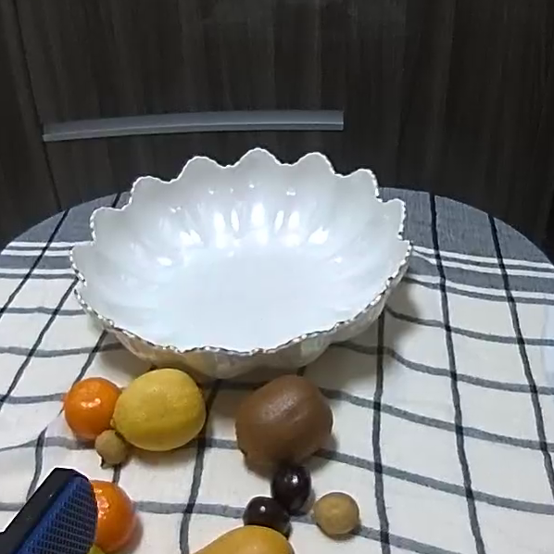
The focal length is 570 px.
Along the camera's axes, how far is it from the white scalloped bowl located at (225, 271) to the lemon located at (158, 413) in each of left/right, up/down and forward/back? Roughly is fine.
1 centimeter left, 10 centimeters down, 17 centimeters back
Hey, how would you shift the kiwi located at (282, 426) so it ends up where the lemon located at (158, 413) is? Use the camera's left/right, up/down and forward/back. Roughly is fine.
8 centimeters left, 1 centimeter up, 0 centimeters forward
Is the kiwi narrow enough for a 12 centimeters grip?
Yes
